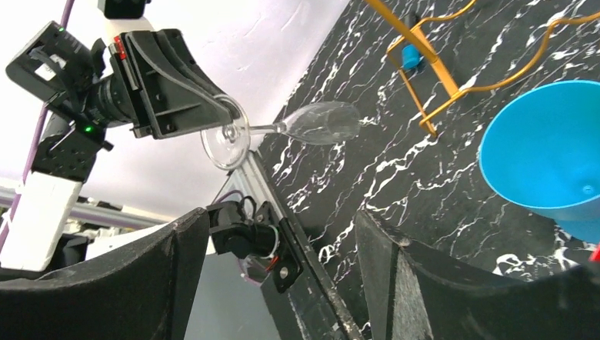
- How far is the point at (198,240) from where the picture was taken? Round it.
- 13cm
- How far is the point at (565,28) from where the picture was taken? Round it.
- 38cm
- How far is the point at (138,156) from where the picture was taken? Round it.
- 77cm
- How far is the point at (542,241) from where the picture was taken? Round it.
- 33cm
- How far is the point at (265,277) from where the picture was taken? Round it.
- 65cm
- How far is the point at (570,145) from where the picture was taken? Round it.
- 26cm
